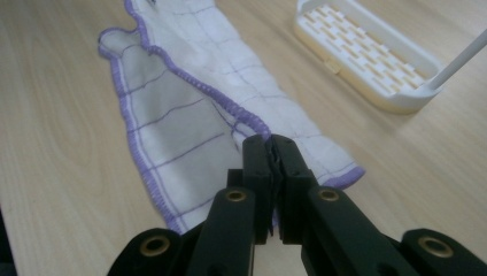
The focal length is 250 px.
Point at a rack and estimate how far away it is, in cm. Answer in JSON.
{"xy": [373, 56], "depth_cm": 24.8}
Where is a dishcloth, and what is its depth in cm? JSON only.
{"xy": [188, 115], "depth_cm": 21.0}
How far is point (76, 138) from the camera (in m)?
0.210
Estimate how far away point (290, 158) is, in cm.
8.5
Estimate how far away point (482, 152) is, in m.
0.214
